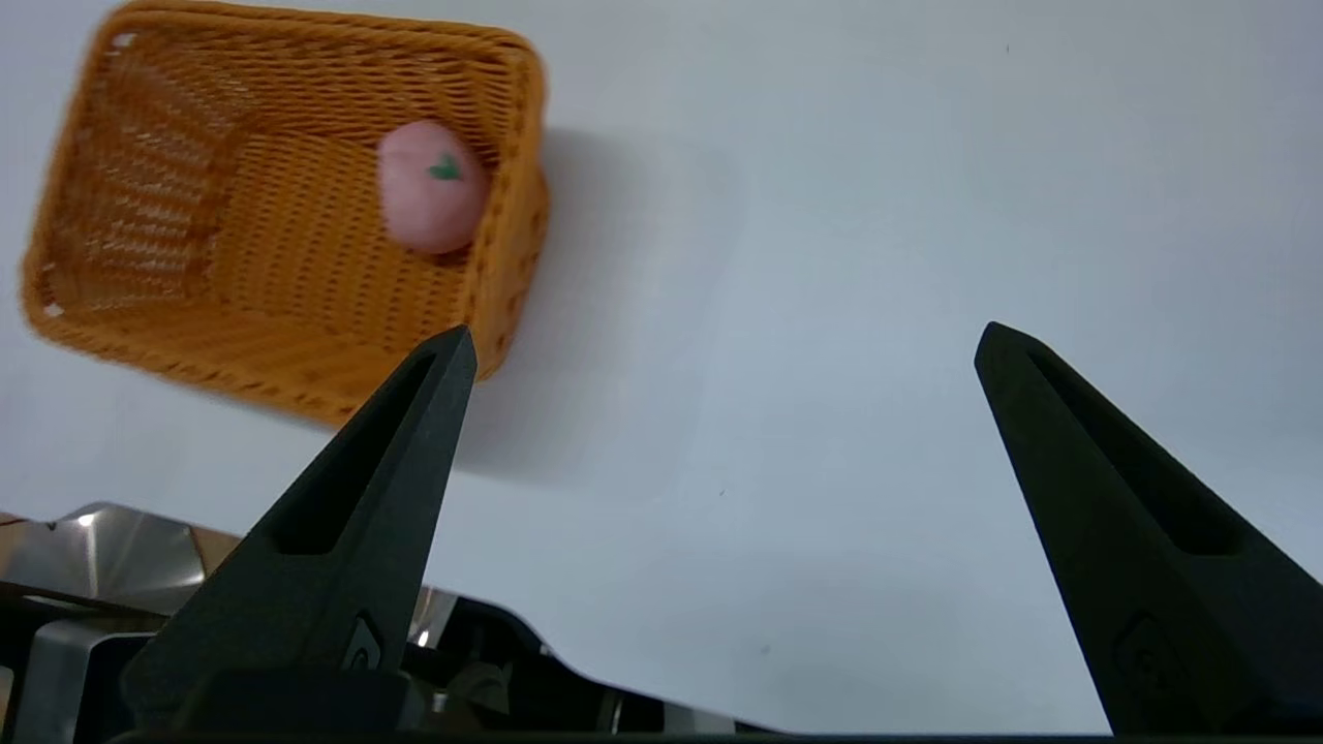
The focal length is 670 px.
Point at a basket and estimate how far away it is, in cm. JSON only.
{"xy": [218, 272], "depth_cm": 38.4}
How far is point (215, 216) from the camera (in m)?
0.386
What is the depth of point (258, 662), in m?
0.065
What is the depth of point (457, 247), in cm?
35.1
